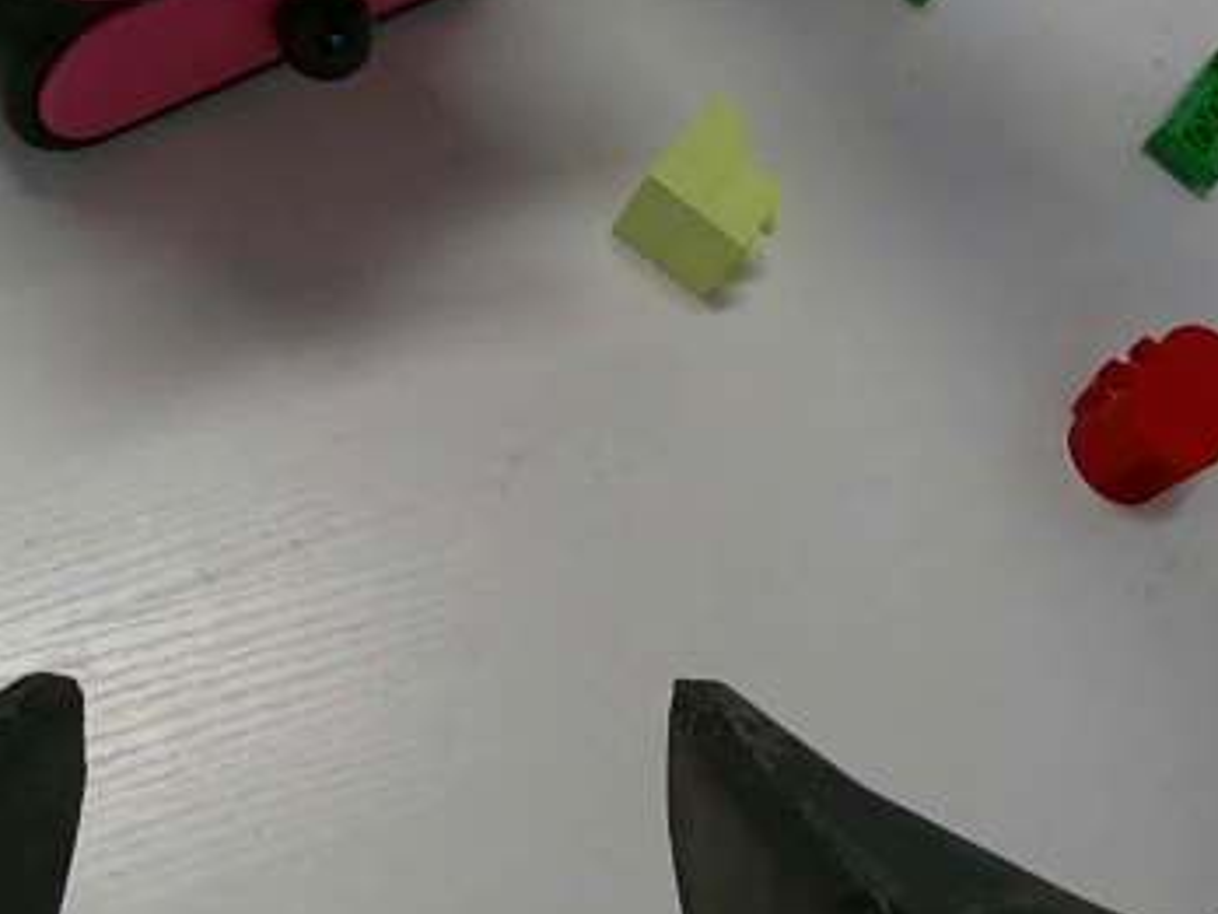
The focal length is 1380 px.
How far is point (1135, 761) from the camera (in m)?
0.438
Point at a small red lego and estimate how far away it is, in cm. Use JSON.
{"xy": [1163, 414], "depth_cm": 45.2}
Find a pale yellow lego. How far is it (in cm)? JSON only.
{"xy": [705, 208], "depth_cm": 43.3}
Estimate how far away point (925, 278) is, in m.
0.490
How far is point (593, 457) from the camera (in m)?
0.426
